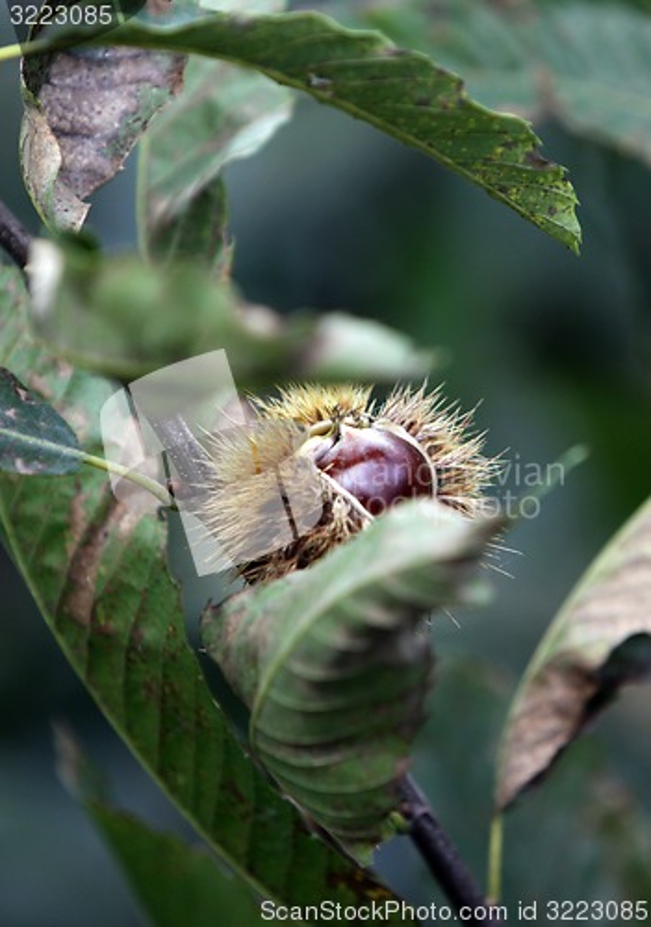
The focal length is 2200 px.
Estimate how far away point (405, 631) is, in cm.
38.6
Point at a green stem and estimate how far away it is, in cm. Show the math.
Location: (130, 477)
Edges: (80, 453), (175, 507)
Span in the image = √((175 - 80)² + (507 - 453)²) = 109 px
Real span ≈ 2.2 cm
Distance from the camera = focal length × real span / span in the image = 2200 × 2.2 / 109 = 44.4 cm
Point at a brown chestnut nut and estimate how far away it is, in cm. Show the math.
Location: (375, 466)
Edges: (318, 449), (434, 486)
Span in the image = √((434 - 318)² + (486 - 449)²) = 122 px
Real span ≈ 2.5 cm
Distance from the camera = focal length × real span / span in the image = 2200 × 2.5 / 122 = 45.1 cm
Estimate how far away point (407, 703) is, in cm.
39.8
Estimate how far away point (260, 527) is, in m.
0.450
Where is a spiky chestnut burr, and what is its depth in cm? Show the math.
Location: (332, 471)
Edges: (203, 512), (481, 438)
Span in the image = √((481 - 203)² + (512 - 438)²) = 288 px
Real span ≈ 5.9 cm
Distance from the camera = focal length × real span / span in the image = 2200 × 5.9 / 288 = 45.1 cm
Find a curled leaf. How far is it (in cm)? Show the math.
Location: (345, 664)
Edges: (297, 801), (408, 505)
Span in the image = √((408 - 297)² + (801 - 505)²) = 316 px
Real span ≈ 5.8 cm
Distance from the camera = focal length × real span / span in the image = 2200 × 5.8 / 316 = 40.4 cm
